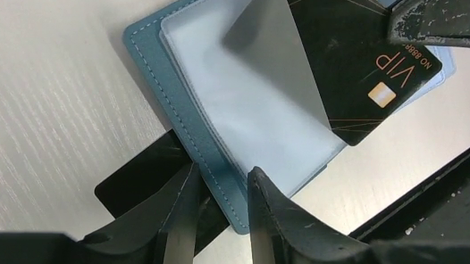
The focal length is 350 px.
Toward the black VIP card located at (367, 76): must the small teal-blue soft card holder located at (236, 125) shift left or right in the frame? Return JSON.
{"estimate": "right"}
Moving the small teal-blue soft card holder located at (236, 125) toward the black VIP card: up or down, as seen in the picture? Return JSON.
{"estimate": "up"}
Would a 20 mm advance along the gripper axis move the fingertips beyond the level of the black VIP card? Return JSON.
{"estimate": false}
Does the gripper undershoot the small teal-blue soft card holder located at (236, 125) with its fingertips when it advances 40 mm in its pointing direction? Return JSON.
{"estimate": false}
